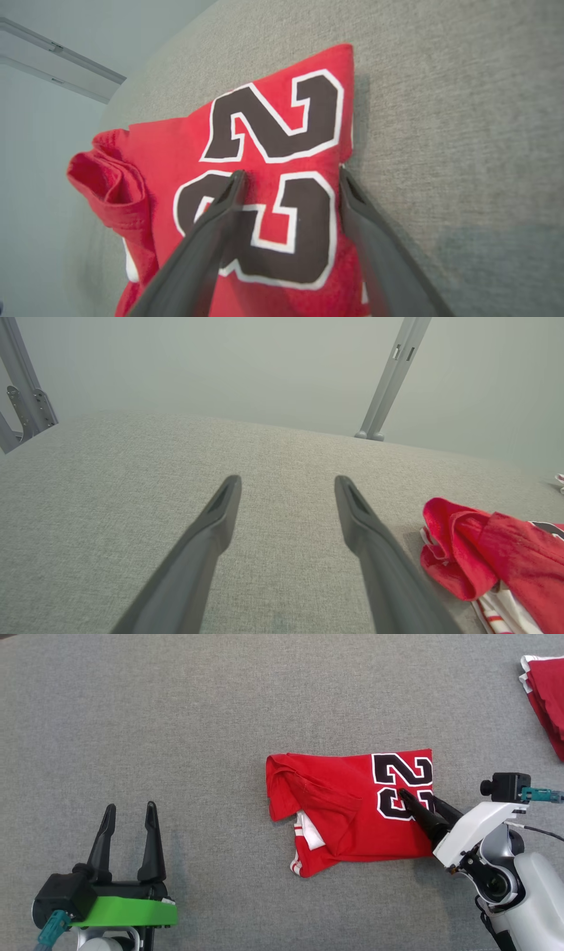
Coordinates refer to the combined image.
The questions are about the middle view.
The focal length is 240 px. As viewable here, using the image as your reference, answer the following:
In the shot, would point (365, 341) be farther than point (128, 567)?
Yes

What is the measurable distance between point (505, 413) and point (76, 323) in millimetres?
1272

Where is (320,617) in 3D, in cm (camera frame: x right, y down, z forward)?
(2.8, 10.5, 17.3)

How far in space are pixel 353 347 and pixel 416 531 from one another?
1.742 feet

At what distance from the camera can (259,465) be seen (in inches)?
11.71

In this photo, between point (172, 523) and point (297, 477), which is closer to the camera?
point (172, 523)

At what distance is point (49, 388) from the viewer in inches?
25.46

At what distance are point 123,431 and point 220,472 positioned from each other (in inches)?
6.67

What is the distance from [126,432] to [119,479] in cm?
10.8

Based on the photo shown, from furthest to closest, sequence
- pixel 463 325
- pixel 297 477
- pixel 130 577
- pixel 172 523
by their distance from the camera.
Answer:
pixel 463 325 > pixel 297 477 > pixel 172 523 > pixel 130 577

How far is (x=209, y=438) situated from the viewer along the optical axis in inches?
13.31

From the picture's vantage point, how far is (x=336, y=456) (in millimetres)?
350

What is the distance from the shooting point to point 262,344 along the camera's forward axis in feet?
1.948

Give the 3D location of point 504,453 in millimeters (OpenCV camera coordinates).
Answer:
(815, -81, 828)

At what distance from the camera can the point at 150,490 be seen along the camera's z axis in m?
0.240

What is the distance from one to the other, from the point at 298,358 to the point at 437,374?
0.402 meters

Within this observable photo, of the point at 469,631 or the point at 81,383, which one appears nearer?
the point at 469,631

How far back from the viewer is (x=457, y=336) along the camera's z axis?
1.930ft

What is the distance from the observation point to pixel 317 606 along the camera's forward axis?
0.178 m

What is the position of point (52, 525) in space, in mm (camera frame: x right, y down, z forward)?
(-200, 44, 194)

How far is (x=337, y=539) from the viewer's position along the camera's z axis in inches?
8.87

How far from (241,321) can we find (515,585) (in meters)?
0.668

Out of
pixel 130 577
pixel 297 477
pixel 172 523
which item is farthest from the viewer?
pixel 297 477
